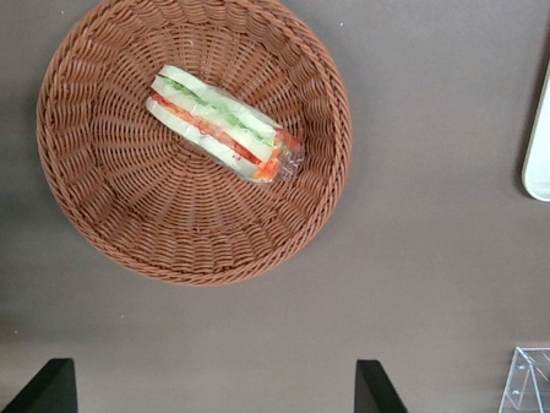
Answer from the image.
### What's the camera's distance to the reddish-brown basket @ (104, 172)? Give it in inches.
The reddish-brown basket @ (104, 172) sits about 19.3 inches away.

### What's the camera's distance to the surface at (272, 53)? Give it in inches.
The surface at (272, 53) sits about 18.0 inches away.

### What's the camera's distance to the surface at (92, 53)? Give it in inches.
The surface at (92, 53) sits about 16.7 inches away.

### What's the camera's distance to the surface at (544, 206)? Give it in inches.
The surface at (544, 206) sits about 21.6 inches away.

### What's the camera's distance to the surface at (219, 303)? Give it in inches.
The surface at (219, 303) sits about 22.4 inches away.

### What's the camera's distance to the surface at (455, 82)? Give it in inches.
The surface at (455, 82) sits about 19.4 inches away.

